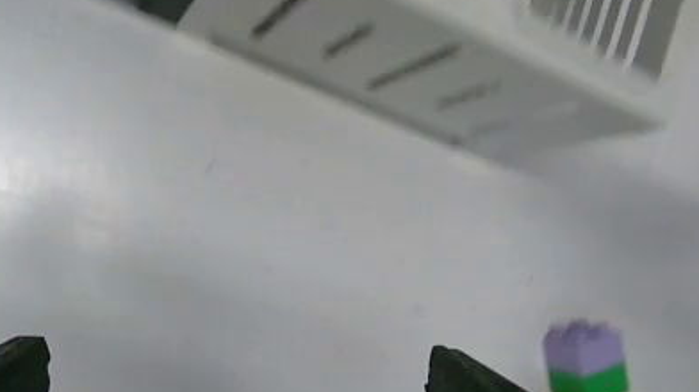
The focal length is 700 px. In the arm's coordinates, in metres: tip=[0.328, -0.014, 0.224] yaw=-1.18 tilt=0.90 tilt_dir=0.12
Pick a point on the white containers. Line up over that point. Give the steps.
White containers: at (459, 15)
Where the gripper would land: (116, 302)
Gap right in the image: about 0.105 m
Gap up in the image: about 0.109 m
Image right, in the arm's axes = (cos(yaw), sin(yaw)) = (cos(-1.18), sin(-1.18)) = (0.381, -0.925)
Image up, in the arm's axes = (-sin(yaw), cos(yaw)) = (0.925, 0.381)
Move = gap right * image right + gap up * image up = 0.105 * (0.381, -0.925) + 0.109 * (0.925, 0.381) = (0.141, -0.056) m
New position = tip + move = (0.328, -0.014) + (0.141, -0.056) = (0.469, -0.070) m
Distance to move = sqrt(0.141^2 + (-0.056)^2) = 0.152 m
Already lined up (within 0.02 m)? 0.152 >= 0.02, so no
